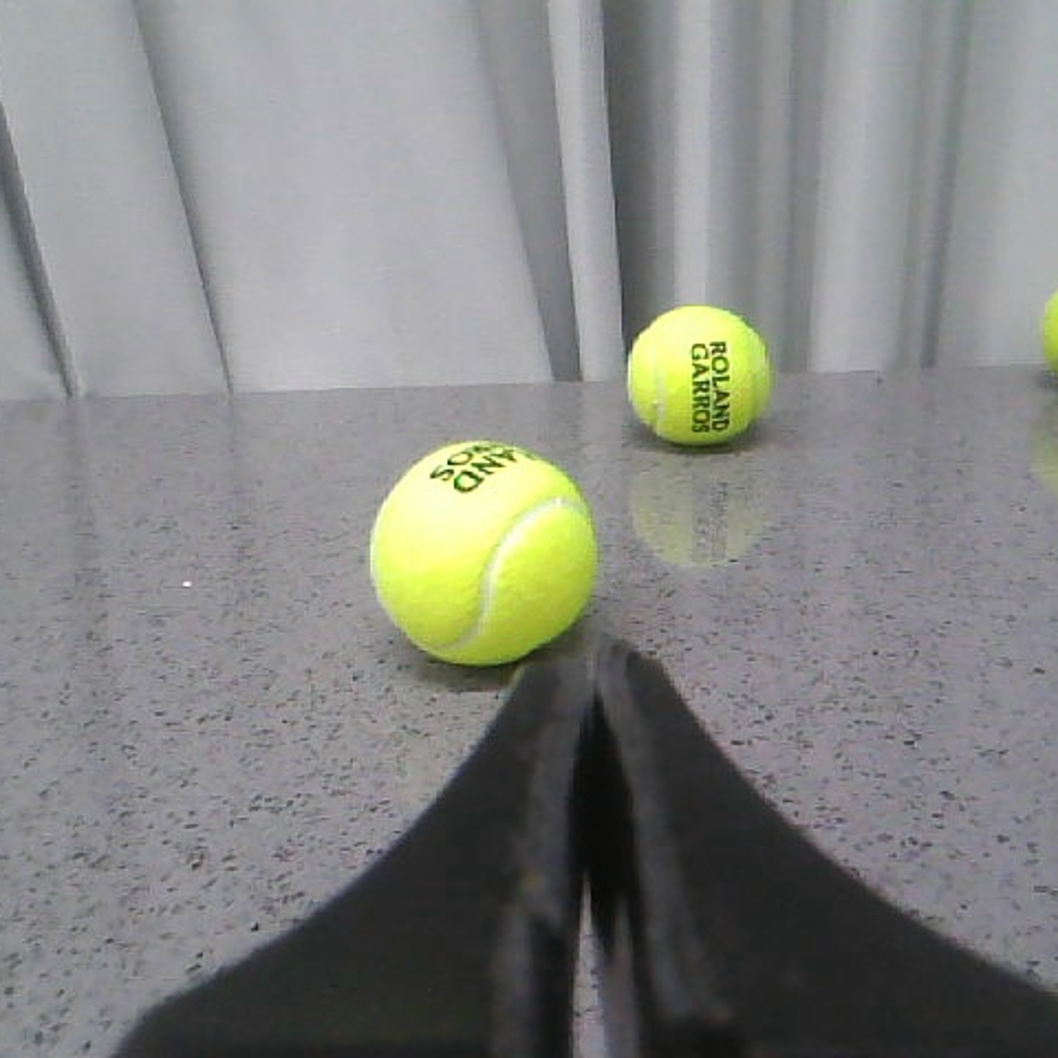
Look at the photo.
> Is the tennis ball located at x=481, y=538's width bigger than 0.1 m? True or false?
False
